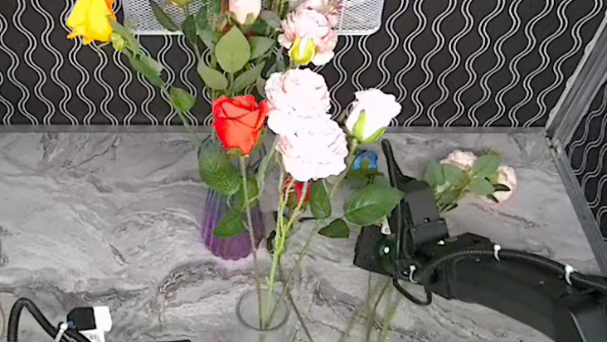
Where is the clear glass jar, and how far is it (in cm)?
(260, 335), 81.5 cm
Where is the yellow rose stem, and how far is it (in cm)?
(90, 12), 77.7 cm
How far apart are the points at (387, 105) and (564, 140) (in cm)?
78.2
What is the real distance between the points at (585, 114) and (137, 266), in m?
0.89
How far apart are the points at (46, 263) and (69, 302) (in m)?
0.09
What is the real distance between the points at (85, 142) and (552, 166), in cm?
89.3
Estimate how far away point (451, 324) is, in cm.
96.1
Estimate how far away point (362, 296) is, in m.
0.99
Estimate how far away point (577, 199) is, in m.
1.19
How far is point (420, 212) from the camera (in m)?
0.77
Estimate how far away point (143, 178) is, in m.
1.15
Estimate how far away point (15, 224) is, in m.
1.09
